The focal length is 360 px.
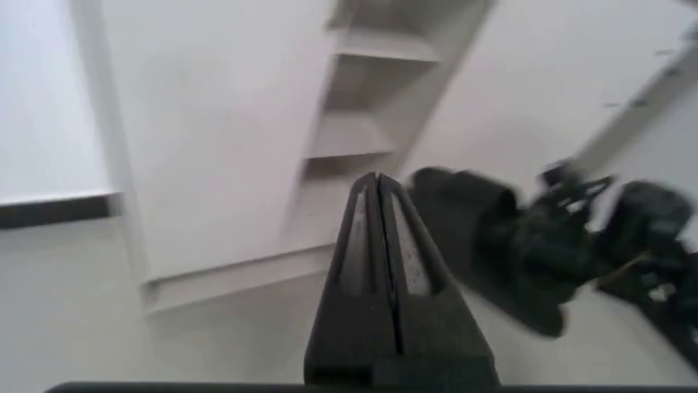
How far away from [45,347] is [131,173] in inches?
19.48

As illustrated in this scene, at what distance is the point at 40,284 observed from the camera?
2.149 ft

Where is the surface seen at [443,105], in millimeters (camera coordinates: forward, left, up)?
(506, -140, 139)

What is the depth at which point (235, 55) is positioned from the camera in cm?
33.5

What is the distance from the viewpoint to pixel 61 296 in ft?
2.162

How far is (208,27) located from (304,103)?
132 millimetres

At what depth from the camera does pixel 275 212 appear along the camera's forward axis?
1.677 feet

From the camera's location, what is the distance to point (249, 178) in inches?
17.42

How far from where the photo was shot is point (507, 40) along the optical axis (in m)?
0.455

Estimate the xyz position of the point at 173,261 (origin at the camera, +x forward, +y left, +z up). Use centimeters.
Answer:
(47.1, 22.7, -7.8)

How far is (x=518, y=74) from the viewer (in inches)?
19.63

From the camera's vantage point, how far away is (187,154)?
37.5 centimetres

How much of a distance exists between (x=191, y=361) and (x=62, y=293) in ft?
0.889

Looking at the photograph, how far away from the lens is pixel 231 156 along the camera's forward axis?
0.408m

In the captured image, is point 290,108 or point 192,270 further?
point 192,270

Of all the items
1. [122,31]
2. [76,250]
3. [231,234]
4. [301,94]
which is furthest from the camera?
[76,250]

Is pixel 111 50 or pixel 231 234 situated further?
pixel 231 234

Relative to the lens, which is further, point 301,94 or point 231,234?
point 231,234

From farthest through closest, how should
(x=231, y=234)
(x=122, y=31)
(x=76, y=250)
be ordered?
(x=76, y=250), (x=231, y=234), (x=122, y=31)

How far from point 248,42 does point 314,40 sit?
0.070m

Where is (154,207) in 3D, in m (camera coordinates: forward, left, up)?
(0.398, 0.214, -0.006)

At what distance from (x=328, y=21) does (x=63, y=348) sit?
705mm

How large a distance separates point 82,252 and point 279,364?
0.430m
